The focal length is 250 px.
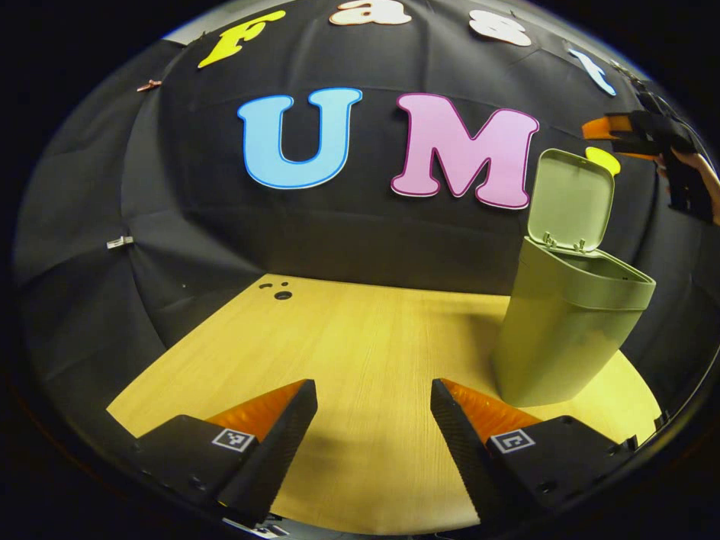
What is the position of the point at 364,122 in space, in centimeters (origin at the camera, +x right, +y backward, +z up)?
(0.5, -48.0, 39.6)

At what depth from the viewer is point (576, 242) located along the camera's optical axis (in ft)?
1.066

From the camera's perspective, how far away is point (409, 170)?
0.526 m

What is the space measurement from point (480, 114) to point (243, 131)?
1.974 ft

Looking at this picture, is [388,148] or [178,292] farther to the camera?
[178,292]

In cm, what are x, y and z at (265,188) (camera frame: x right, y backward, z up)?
(-25.9, -59.5, 25.1)

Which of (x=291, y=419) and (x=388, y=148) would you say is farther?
(x=388, y=148)

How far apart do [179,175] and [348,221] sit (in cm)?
60.1

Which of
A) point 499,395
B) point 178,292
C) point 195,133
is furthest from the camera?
point 178,292

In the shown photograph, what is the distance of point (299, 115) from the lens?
1.563ft

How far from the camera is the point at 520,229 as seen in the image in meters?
0.524

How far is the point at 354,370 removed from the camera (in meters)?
0.424

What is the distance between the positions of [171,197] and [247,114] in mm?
395

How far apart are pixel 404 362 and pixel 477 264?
0.374 metres

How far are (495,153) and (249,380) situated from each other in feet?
2.500

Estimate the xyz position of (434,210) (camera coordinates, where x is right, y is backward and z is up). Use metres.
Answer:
(0.183, -0.570, 0.170)

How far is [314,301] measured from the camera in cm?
66.9

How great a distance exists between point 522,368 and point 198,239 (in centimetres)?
93.7

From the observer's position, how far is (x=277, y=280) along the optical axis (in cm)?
79.3

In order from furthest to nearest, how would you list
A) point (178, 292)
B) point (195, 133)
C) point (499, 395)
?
point (178, 292), point (195, 133), point (499, 395)

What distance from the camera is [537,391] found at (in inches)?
10.62

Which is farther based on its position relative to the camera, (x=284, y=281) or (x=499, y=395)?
(x=284, y=281)

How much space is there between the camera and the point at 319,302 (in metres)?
0.665
